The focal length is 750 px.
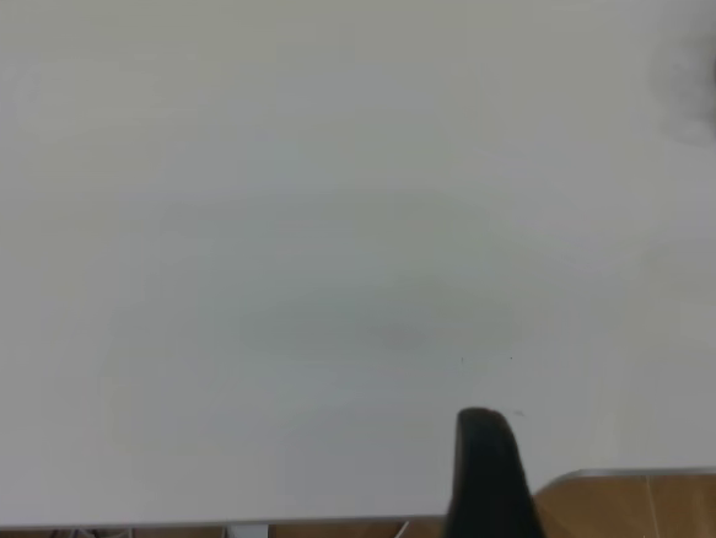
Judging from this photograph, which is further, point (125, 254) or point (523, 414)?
point (125, 254)

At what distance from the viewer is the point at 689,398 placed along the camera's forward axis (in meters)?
0.478

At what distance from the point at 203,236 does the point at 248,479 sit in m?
0.180

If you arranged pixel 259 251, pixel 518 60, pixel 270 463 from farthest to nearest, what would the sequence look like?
pixel 518 60 > pixel 259 251 > pixel 270 463

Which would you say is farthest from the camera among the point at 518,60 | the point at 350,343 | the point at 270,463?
the point at 518,60

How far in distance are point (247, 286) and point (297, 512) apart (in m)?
0.159

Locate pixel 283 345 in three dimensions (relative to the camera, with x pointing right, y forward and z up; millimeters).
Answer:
(-50, 506, -52)

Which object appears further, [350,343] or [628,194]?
[628,194]

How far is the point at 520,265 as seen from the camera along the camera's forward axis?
20.69 inches

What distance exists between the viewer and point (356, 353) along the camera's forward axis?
50.1 cm

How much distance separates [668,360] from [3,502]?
1.410 ft

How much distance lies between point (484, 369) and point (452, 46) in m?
0.277

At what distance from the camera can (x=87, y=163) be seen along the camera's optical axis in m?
0.579

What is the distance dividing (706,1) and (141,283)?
50.4 centimetres

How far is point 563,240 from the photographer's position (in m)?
0.533

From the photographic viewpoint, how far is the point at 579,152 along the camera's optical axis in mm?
566

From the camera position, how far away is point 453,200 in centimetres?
55.1

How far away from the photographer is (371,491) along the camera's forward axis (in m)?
0.460

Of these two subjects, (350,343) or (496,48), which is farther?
(496,48)

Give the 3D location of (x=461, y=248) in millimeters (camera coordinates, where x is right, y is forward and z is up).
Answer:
(73, 533, 14)

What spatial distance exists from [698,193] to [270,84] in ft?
1.093

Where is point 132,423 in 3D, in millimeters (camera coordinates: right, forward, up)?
(-145, 486, -100)

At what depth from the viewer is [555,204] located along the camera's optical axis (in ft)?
1.793
